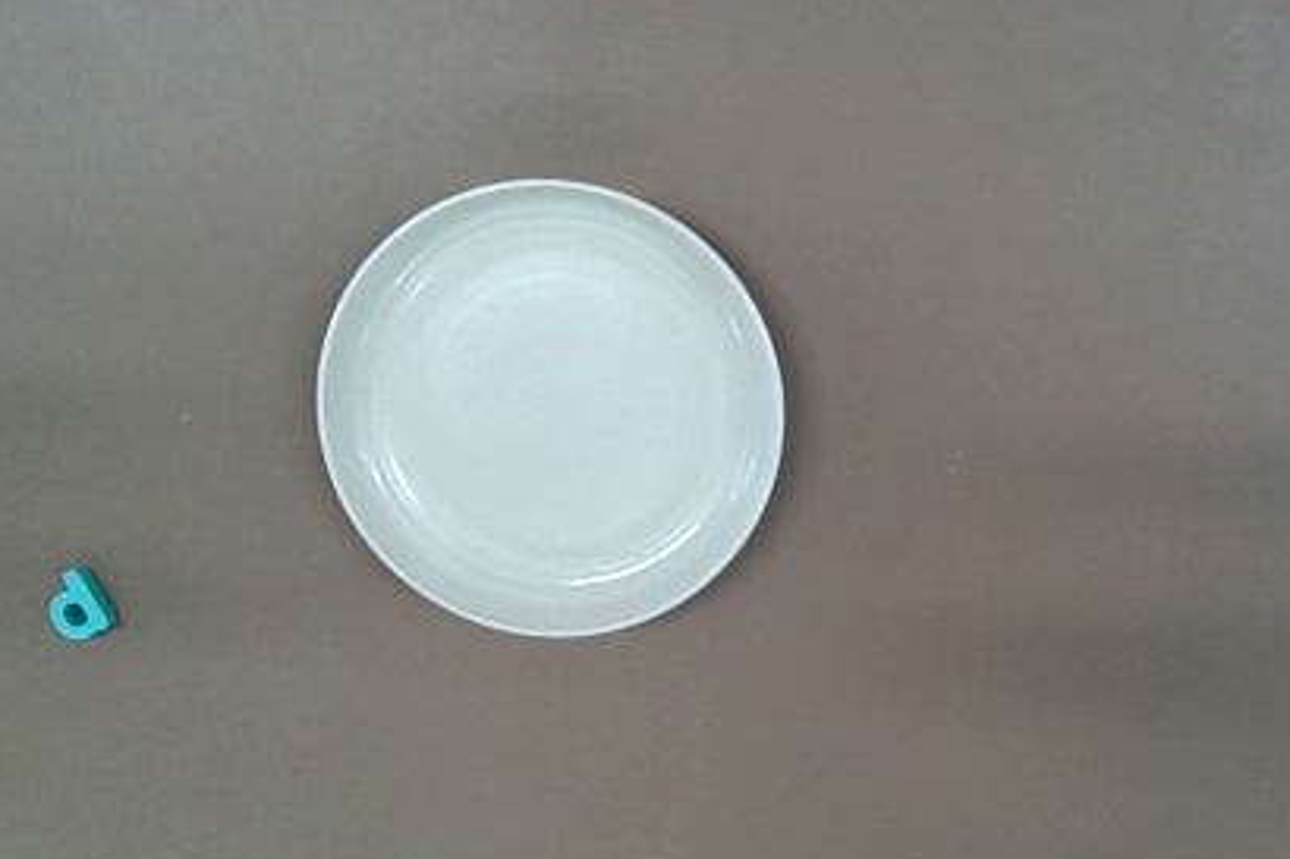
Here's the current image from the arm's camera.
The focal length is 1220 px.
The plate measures 199 millimeters across.
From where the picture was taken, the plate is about 541 millimeters away.
